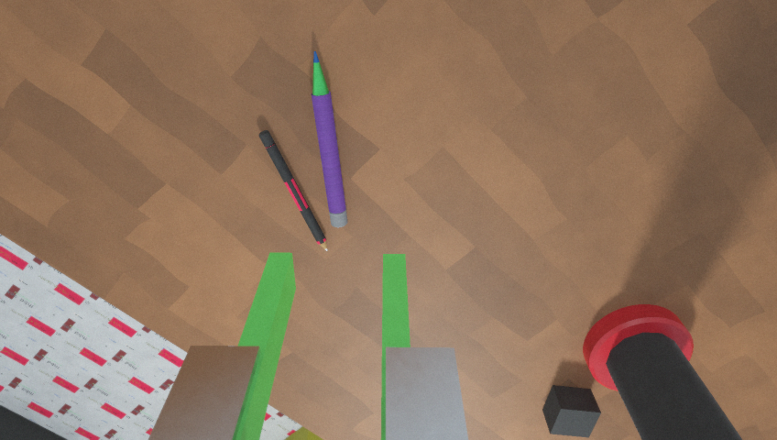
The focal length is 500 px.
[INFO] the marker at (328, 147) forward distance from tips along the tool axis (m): 0.193
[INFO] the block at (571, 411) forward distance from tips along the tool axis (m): 0.167
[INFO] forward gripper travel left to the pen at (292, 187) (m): 0.198
